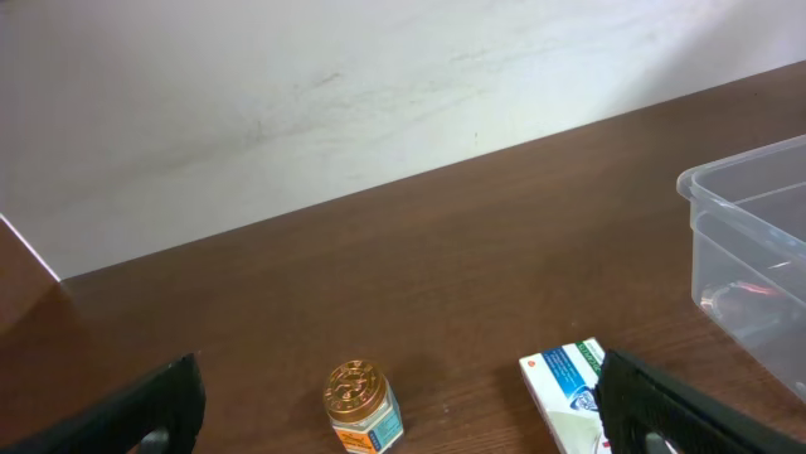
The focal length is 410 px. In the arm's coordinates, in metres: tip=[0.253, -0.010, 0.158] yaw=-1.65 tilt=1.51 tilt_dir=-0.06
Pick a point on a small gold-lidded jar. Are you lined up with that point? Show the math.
Small gold-lidded jar: pixel (362, 409)
Spot straight below the gripper: below the picture
Gap right in the picture ≈ -0.057 m
Gap up in the picture ≈ 0.087 m
Picture right, in the arm's axes = (cos(yaw), sin(yaw)) = (cos(-1.65), sin(-1.65)) = (-0.079, -0.997)
Picture up, in the arm's axes = (-sin(yaw), cos(yaw)) = (0.997, -0.079)
Move = gap right × picture right + gap up × picture up = -0.057 × (-0.079, -0.997) + 0.087 × (0.997, -0.079) = (0.091, 0.050) m
New position = tip + move = (0.253, -0.010) + (0.091, 0.050) = (0.344, 0.040) m
Distance to move = √(0.091² + 0.050²) = 0.104 m
Lined up (within 0.02 m)? 0.104 ≥ 0.02, so no
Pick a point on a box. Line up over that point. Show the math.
Box: pixel (561, 371)
Spot straight below the gripper: below the picture
Gap right in the picture ≈ 0.061 m
Gap up in the picture ≈ 0.105 m
Picture right, in the arm's axes = (cos(yaw), sin(yaw)) = (cos(-1.65), sin(-1.65)) = (-0.079, -0.997)
Picture up, in the arm's axes = (-sin(yaw), cos(yaw)) = (0.997, -0.079)
Move = gap right × picture right + gap up × picture up = 0.061 × (-0.079, -0.997) + 0.105 × (0.997, -0.079) = (0.100, -0.069) m
New position = tip + move = (0.253, -0.010) + (0.100, -0.069) = (0.353, -0.079) m
Distance to move = √(0.100² + (-0.069)²) = 0.121 m
Lined up to begin with (within 0.02 m)? 0.121 ≥ 0.02, so no
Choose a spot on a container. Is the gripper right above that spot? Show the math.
Container: pixel (743, 189)
Spot straight below the gripper: below the picture
Gap right in the picture ≈ 0.210 m
Gap up in the picture ≈ 0.182 m
Picture right, in the arm's axes = (cos(yaw), sin(yaw)) = (cos(-1.65), sin(-1.65)) = (-0.079, -0.997)
Picture up, in the arm's axes = (-sin(yaw), cos(yaw)) = (0.997, -0.079)
Move = gap right × picture right + gap up × picture up = 0.210 × (-0.079, -0.997) + 0.182 × (0.997, -0.079) = (0.165, -0.224) m
New position = tip + move = (0.253, -0.010) + (0.165, -0.224) = (0.418, -0.234) m
Distance to move = √(0.165² + (-0.224)²) = 0.278 m
Lined up (within 0.02 m)? 0.278 ≥ 0.02, so no
